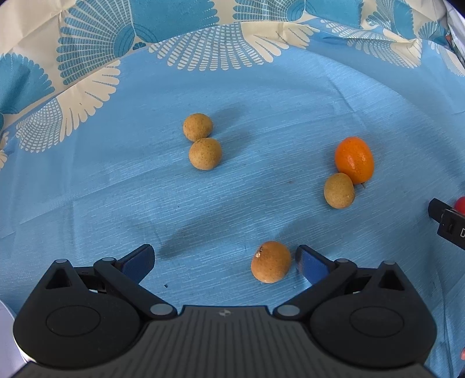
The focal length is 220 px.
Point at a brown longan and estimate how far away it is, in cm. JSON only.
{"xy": [271, 262], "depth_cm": 12.8}
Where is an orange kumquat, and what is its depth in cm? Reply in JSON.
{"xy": [354, 160], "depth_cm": 14.8}
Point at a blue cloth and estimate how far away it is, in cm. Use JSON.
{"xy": [116, 189], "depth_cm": 18.3}
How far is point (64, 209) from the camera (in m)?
0.18
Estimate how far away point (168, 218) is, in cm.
16.6
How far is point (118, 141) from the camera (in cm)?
20.7
